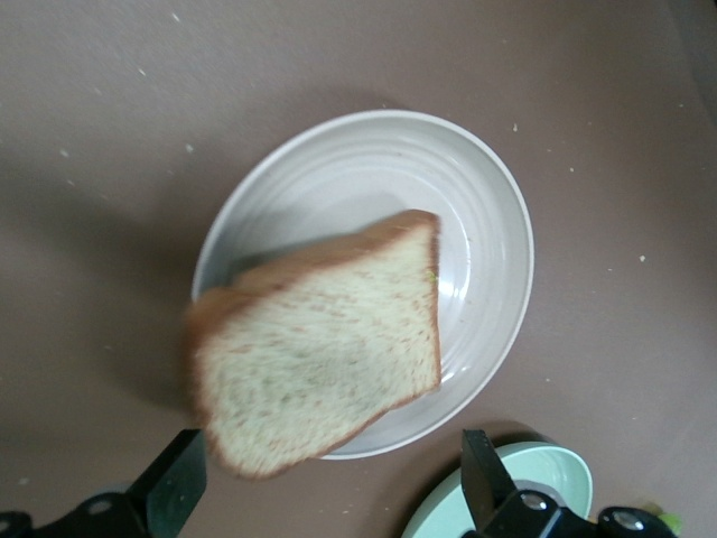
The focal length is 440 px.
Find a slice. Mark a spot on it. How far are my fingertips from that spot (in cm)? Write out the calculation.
Where the fingertips would meet: at (334, 438), depth ~ 16.4 cm
Slice: at (319, 341), depth ~ 20.3 cm
Forward = object depth - fingertip depth = 20.3 - 16.4 = 3.9 cm
Right of the fingertips ~ -0.9 cm
Down from the fingertips ~ -3.1 cm
Distance = sqrt(forward**2 + right**2 + down**2) = sqrt(3.9**2 + (-0.9)**2 + (-3.1)**2) = 5.1 cm
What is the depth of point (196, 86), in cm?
19.4
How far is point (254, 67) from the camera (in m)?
0.20
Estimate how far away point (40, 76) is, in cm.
17.2
